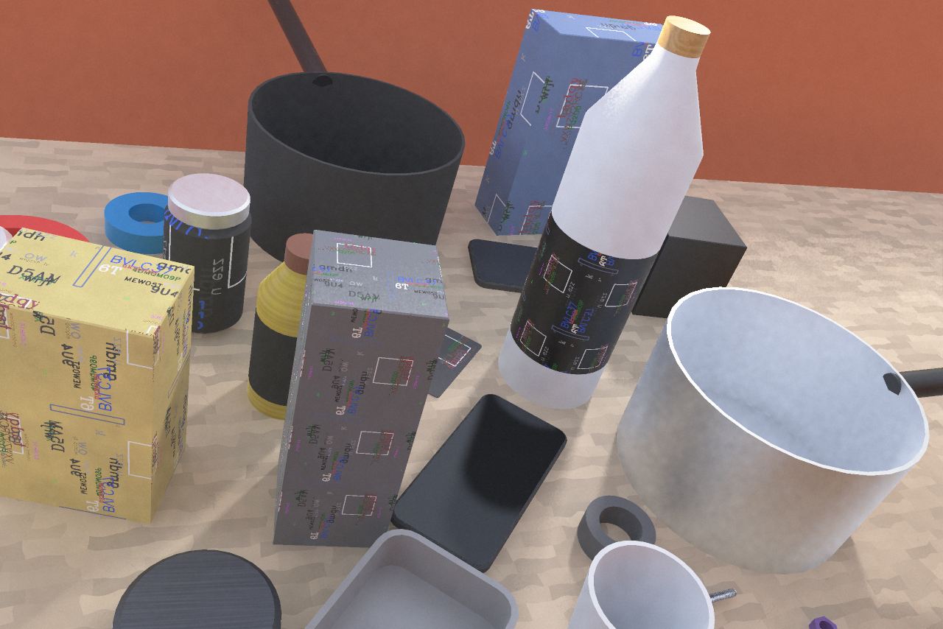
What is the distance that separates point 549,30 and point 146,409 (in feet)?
1.674

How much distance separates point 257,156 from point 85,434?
0.326 metres

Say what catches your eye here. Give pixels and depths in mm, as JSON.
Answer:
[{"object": "phone", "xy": [480, 481], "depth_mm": 584}]

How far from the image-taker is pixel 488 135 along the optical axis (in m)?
1.150

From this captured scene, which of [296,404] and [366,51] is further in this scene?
[366,51]

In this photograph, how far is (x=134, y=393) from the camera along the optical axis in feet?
1.424

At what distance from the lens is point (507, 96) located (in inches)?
32.72

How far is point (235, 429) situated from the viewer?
576 millimetres

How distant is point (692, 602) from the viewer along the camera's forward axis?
443mm

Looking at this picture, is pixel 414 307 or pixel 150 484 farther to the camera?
pixel 150 484

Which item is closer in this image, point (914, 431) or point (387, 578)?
point (387, 578)

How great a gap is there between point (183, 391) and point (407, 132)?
1.406ft

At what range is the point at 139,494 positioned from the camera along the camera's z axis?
1.587 ft

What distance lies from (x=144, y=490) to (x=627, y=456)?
0.352m

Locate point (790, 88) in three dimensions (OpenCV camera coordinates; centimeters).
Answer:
(50.0, -35.5, 127.3)

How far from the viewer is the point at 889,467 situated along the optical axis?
61.0cm

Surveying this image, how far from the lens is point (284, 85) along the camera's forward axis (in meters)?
0.787

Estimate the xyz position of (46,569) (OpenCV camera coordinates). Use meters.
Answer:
(-0.242, 0.145, 0.462)
